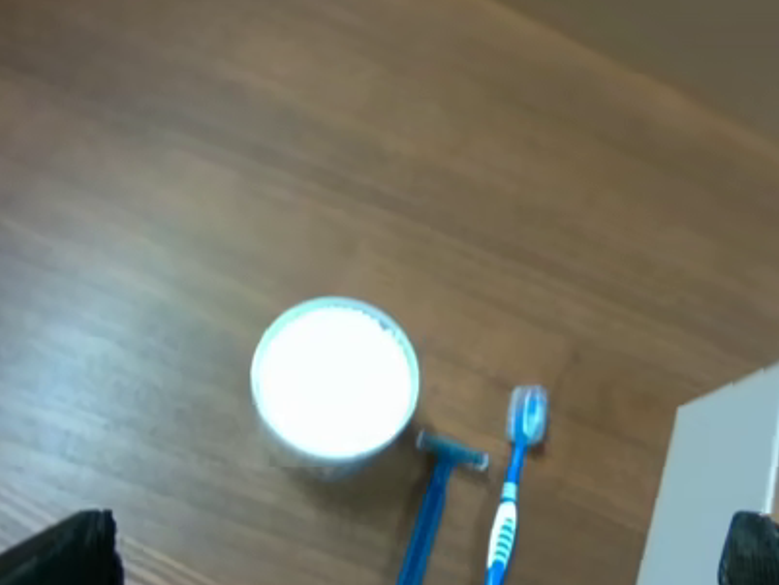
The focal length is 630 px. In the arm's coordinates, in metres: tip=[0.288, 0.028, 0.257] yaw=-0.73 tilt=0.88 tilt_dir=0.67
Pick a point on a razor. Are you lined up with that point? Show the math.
Razor: pixel (427, 533)
Going straight down, the gripper lands at: (313, 577)
Error right in the image: about 0.062 m
Error up in the image: about 0.024 m
Image right, in the arm's axes = (cos(yaw), sin(yaw)) = (cos(-0.73), sin(-0.73)) = (0.745, -0.667)
Image up, in the arm's axes = (-sin(yaw), cos(yaw)) = (0.667, 0.745)
Move = error right * image right + error up * image up = 0.062 * (0.745, -0.667) + 0.024 * (0.667, 0.745) = (0.062, -0.023) m
Goal = tip + move = (0.288, 0.028) + (0.062, -0.023) = (0.350, 0.005) m
Length of the move = sqrt(0.062^2 + (-0.023)^2) = 0.066 m
Lined up (within 0.02 m)? 0.066 >= 0.02, so no
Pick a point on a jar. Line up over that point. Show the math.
Jar: pixel (336, 374)
Going straight down, the gripper lands at: (313, 577)
Error right in the image: about -0.001 m
Error up in the image: about 0.091 m
Image right, in the arm's axes = (cos(yaw), sin(yaw)) = (cos(-0.73), sin(-0.73)) = (0.745, -0.667)
Image up, in the arm's axes = (-sin(yaw), cos(yaw)) = (0.667, 0.745)
Move = error right * image right + error up * image up = -0.001 * (0.745, -0.667) + 0.091 * (0.667, 0.745) = (0.060, 0.068) m
Goal = tip + move = (0.288, 0.028) + (0.060, 0.068) = (0.348, 0.096) m
Length of the move = sqrt(0.060^2 + 0.068^2) = 0.091 m
Already lined up (within 0.02 m)? 0.091 >= 0.02, so no
